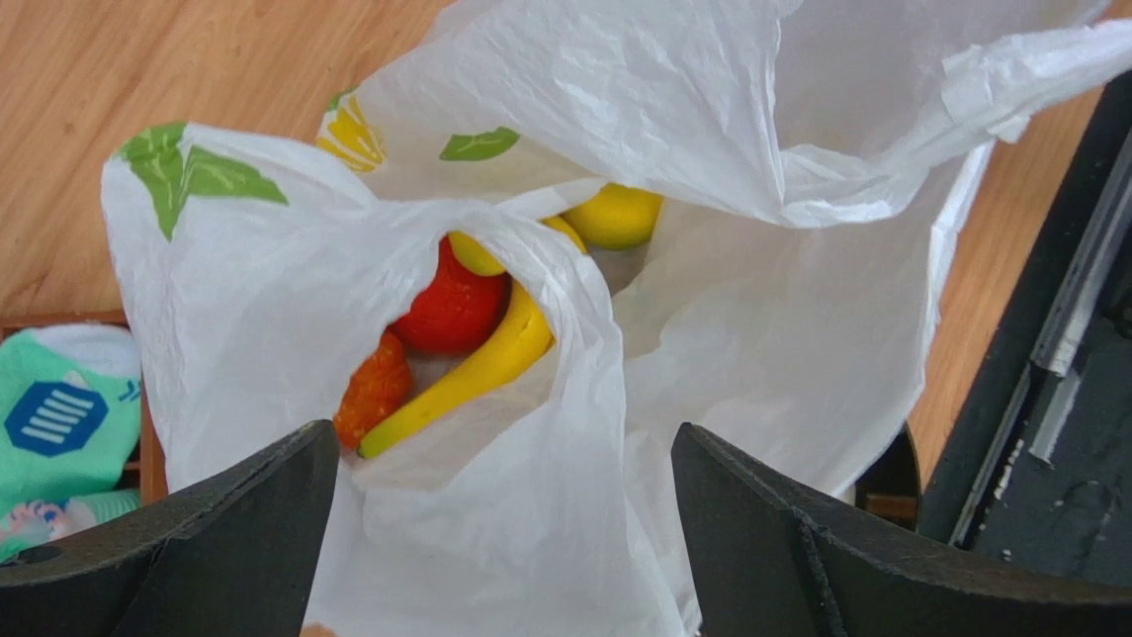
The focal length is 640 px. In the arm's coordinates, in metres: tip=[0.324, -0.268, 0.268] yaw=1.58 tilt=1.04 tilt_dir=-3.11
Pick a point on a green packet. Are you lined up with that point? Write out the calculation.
Green packet: pixel (45, 423)
Spot straight below the gripper: (520, 458)
Offset right in the picture ≈ -0.265 m
Offset up in the picture ≈ 0.015 m
Picture right, in the arm's axes = (cos(yaw), sin(yaw)) = (cos(1.58), sin(1.58)) = (-0.009, 1.000)
Picture up, in the arm's axes = (-sin(yaw), cos(yaw)) = (-1.000, -0.009)
Move = offset right × picture right + offset up × picture up = -0.265 × (-0.009, 1.000) + 0.015 × (-1.000, -0.009) = (-0.013, -0.265) m
Target = tip + move = (0.324, -0.268) + (-0.013, -0.265) = (0.311, -0.533) m
Length of the move = √((-0.013)² + (-0.265)²) = 0.265 m
Lined up (within 0.02 m)? 0.265 ≥ 0.02, so no
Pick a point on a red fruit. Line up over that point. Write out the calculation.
Red fruit: pixel (454, 305)
Spot straight below the gripper: (520, 458)
Offset right in the picture ≈ -0.034 m
Offset up in the picture ≈ 0.079 m
Picture right, in the arm's axes = (cos(yaw), sin(yaw)) = (cos(1.58), sin(1.58)) = (-0.009, 1.000)
Picture up, in the arm's axes = (-sin(yaw), cos(yaw)) = (-1.000, -0.009)
Move = offset right × picture right + offset up × picture up = -0.034 × (-0.009, 1.000) + 0.079 × (-1.000, -0.009) = (-0.079, -0.035) m
Target = tip + move = (0.324, -0.268) + (-0.079, -0.035) = (0.245, -0.303) m
Length of the move = √((-0.079)² + (-0.035)²) = 0.086 m
Already lined up (within 0.02 m)? 0.086 ≥ 0.02, so no
